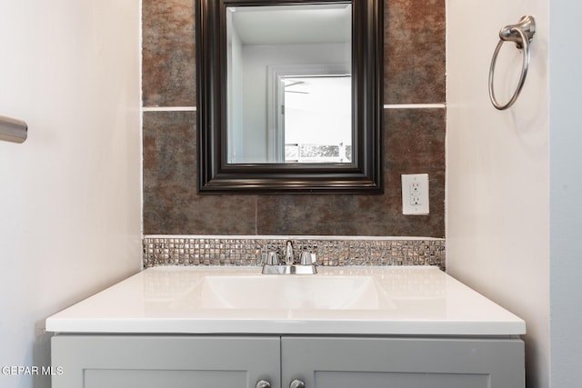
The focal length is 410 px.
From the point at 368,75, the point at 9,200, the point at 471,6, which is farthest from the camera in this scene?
the point at 368,75

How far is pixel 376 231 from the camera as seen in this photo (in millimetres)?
1234

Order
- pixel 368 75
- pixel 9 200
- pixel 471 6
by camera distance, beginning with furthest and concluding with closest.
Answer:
1. pixel 368 75
2. pixel 471 6
3. pixel 9 200

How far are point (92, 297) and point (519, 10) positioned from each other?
106cm

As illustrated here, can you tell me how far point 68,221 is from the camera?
89cm

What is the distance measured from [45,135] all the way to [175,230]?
52 centimetres

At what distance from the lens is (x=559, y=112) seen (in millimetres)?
677

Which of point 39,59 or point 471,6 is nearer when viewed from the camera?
point 39,59

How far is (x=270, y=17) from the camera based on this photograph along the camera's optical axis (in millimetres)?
1255

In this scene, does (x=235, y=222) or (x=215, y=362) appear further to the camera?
(x=235, y=222)

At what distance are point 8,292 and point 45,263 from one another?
0.34ft

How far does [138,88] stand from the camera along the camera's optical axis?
1.26m

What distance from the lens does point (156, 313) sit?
2.55 feet

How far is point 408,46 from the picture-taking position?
1224mm

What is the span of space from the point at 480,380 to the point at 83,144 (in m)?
0.97

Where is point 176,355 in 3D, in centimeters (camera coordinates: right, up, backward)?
(-21, -29, -73)

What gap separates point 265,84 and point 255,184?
31 cm

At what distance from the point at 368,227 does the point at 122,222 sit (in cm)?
72

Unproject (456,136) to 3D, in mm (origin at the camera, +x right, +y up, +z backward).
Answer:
(468, 162, -1148)

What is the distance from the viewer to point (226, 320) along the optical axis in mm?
732

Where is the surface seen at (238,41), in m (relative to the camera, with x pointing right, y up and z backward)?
(-0.16, 0.47, -1.25)

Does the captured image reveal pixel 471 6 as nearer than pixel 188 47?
Yes

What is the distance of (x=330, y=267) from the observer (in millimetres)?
1225
